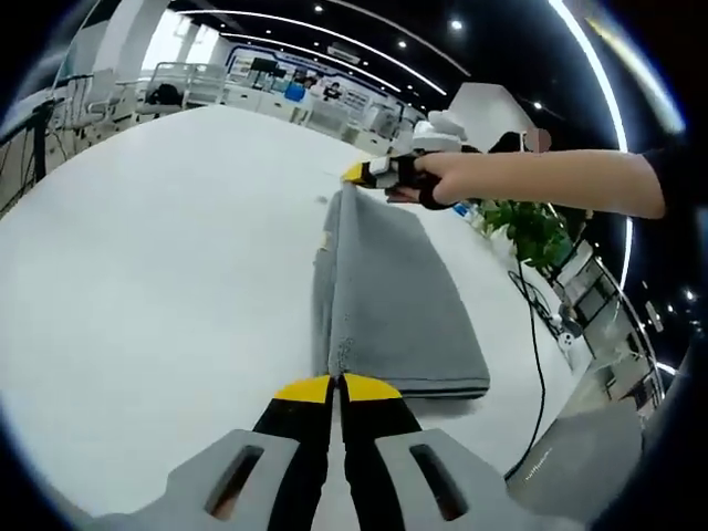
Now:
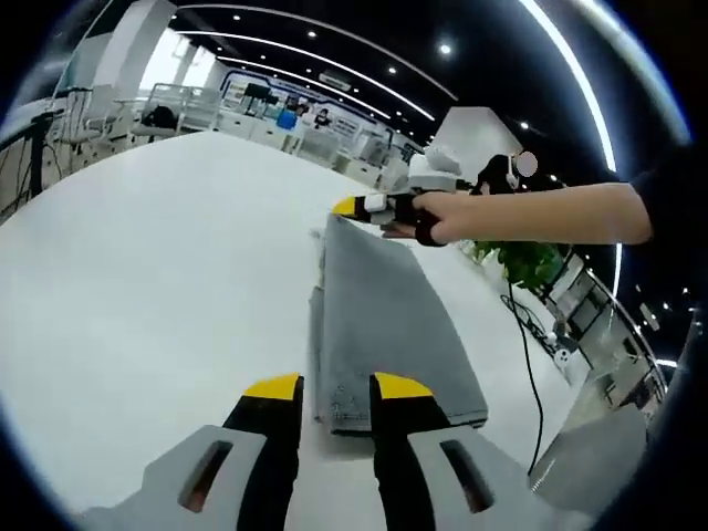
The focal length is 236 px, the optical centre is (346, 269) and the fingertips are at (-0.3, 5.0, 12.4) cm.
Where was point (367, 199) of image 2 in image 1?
[372, 163]
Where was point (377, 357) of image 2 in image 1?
[383, 324]
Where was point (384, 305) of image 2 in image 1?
[389, 269]
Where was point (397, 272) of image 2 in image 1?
[404, 239]
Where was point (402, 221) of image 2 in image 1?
[406, 185]
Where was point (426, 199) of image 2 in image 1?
[427, 160]
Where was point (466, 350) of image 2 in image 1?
[471, 320]
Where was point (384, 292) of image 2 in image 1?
[390, 257]
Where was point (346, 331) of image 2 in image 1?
[350, 293]
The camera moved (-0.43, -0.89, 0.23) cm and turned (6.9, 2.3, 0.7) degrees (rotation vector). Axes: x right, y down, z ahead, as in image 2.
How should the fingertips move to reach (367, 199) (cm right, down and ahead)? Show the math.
Same point in image 1: (372, 163)
Lens distortion: small
Corrected for the turn = (372, 163) rotated by (-6.9, -2.3, -0.7) degrees = (360, 196)
Parallax in x = 360 - 367 = -7 px, too small to triangulate
Depth by eye ~ 32.1 cm
Right of the camera ~ 3.0 cm
Down from the camera ~ -9.8 cm
From the fingertips = (right, down, depth) - fingertips = (3.0, -9.8, 32.1) - (-0.3, 5.0, 12.4) = (3.3, -14.8, 19.7) cm
Between the fingers? no
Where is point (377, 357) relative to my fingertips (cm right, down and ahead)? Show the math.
Same point in image 1: (383, 324)
Lens distortion: small
Corrected for the turn = (383, 324) rotated by (-6.9, -2.3, -0.7) degrees = (375, 354)
Parallax in y = 354 - 357 = -3 px, too small to triangulate
Depth by eye ~ 17.6 cm
Right of the camera ~ 2.5 cm
Down from the camera ~ 7.0 cm
From the fingertips = (right, down, depth) - fingertips = (2.5, 7.0, 17.6) - (-0.3, 5.0, 12.4) = (2.8, 2.0, 5.2) cm
Between the fingers? no
